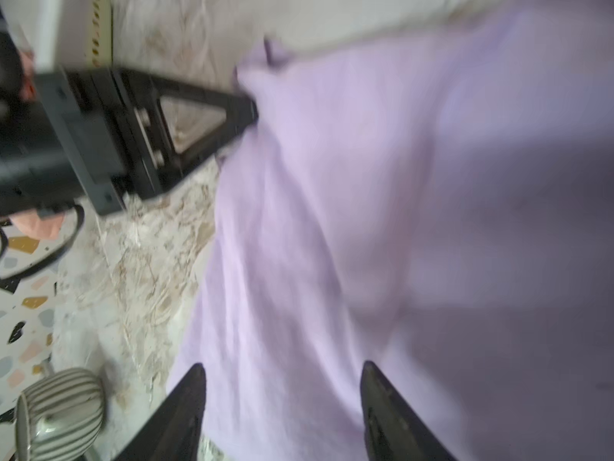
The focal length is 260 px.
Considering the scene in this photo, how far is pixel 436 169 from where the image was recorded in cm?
12.1

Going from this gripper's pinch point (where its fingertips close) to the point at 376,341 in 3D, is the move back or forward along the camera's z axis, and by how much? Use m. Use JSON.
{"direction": "forward", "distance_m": 0.041}

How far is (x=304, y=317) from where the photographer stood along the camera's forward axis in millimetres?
152

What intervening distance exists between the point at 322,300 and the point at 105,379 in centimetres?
37.0

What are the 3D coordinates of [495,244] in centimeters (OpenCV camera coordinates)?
(7.5, 0.5, 11.2)

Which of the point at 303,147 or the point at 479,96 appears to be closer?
the point at 479,96

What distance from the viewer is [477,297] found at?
0.377 feet

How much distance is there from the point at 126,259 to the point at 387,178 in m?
0.325

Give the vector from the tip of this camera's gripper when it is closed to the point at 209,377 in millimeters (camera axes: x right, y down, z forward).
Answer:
(-65, 56, 98)

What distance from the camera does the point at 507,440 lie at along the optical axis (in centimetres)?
10.8

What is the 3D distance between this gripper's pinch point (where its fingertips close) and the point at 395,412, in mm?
40

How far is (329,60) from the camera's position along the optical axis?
14.7 cm

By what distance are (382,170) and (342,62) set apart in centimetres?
6.2

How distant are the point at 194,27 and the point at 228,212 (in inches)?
7.68

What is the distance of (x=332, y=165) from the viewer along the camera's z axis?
0.141 meters

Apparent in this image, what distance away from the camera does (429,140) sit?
0.400 ft

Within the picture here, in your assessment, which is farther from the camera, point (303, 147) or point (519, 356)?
point (303, 147)

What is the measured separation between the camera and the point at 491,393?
0.111 meters

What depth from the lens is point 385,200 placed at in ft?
0.430

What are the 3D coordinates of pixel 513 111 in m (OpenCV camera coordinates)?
(0.080, -0.043, 0.108)

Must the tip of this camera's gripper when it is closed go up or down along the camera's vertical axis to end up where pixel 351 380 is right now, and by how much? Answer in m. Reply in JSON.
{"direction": "down", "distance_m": 0.024}

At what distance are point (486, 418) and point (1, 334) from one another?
806 millimetres

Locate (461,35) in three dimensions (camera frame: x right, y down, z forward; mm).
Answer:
(66, -79, 118)

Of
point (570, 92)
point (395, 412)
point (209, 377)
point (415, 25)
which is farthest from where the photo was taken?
point (209, 377)

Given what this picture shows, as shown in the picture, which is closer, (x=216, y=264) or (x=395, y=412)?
(x=395, y=412)

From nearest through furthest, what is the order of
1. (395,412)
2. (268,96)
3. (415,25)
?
(395,412)
(415,25)
(268,96)

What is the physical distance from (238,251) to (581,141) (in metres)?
0.166
